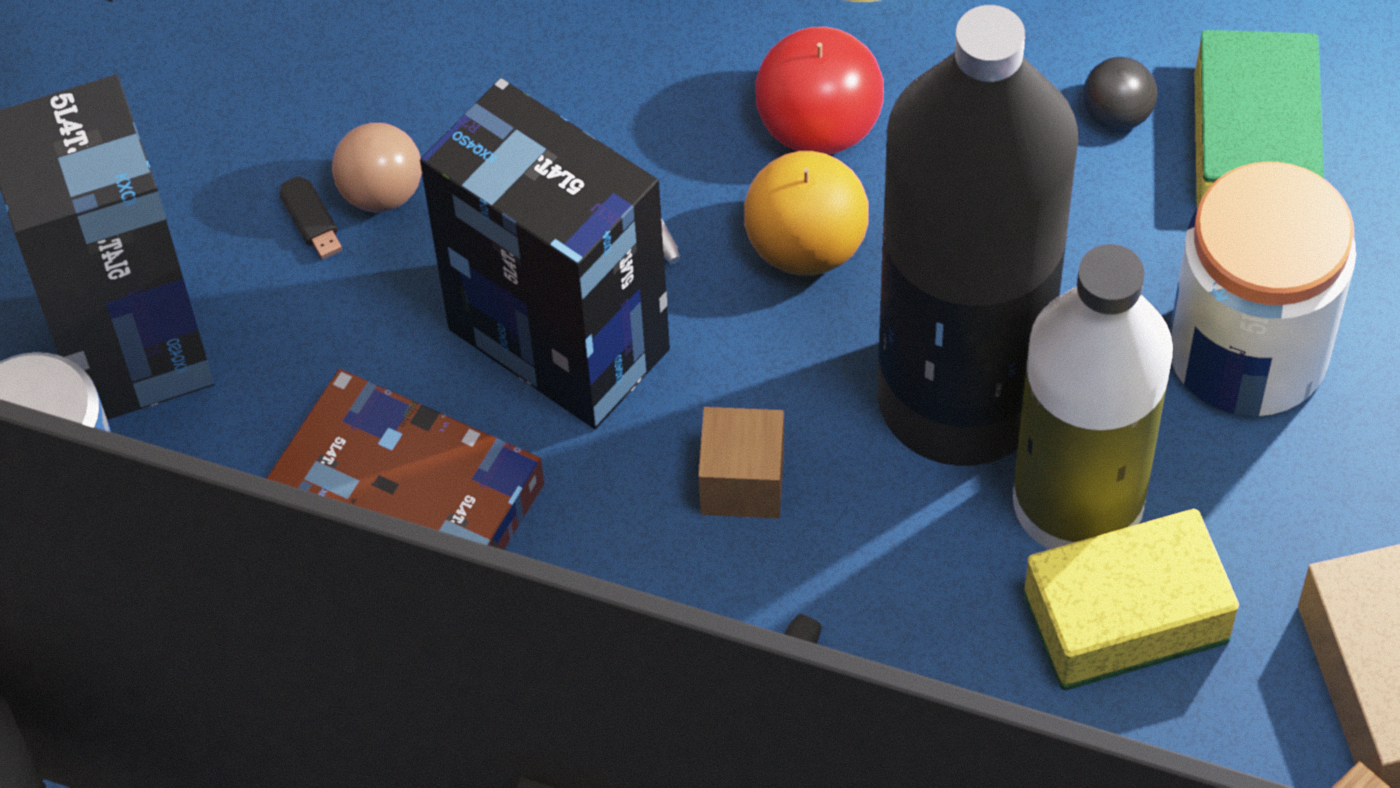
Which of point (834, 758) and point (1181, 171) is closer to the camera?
point (834, 758)

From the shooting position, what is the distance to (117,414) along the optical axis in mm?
1766

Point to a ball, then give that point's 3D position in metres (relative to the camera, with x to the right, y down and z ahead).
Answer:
[376,167], at (-0.171, -0.119, 1.792)

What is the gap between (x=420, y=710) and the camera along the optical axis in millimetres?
1335

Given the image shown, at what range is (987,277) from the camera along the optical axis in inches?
62.44

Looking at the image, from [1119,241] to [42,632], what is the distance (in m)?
0.664

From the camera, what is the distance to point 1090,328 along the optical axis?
1.562 meters

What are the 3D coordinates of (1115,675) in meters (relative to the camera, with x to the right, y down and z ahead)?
(0.205, 0.139, 1.676)

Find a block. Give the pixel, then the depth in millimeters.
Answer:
[741, 462], 1699 millimeters

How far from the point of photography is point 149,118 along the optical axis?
73.42 inches

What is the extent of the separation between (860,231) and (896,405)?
104mm

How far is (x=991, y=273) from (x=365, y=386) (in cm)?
34.9

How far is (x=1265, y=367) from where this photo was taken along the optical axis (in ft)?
5.587

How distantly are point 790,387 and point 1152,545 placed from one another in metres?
0.216

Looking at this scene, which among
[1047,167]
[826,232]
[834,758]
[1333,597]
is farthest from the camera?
[826,232]

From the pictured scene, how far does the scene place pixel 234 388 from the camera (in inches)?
69.91

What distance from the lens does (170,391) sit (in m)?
1.766

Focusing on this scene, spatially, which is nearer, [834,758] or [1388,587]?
[834,758]

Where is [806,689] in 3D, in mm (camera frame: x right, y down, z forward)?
(38, 104, 1197)
